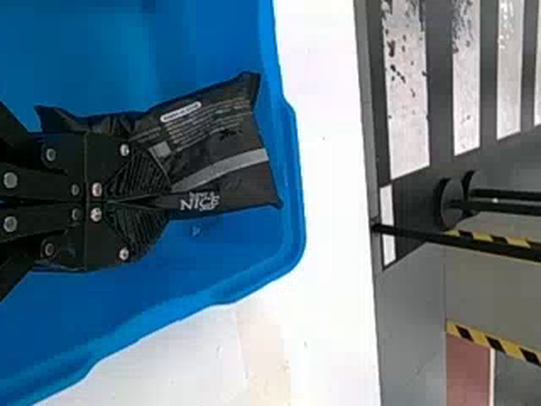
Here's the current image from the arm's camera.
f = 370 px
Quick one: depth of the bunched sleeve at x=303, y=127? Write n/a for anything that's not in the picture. n/a
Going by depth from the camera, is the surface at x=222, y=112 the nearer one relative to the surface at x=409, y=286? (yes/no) yes
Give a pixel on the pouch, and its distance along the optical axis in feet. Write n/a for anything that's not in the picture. x=225, y=161, 0.7 feet
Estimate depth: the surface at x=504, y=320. ~6.9 feet
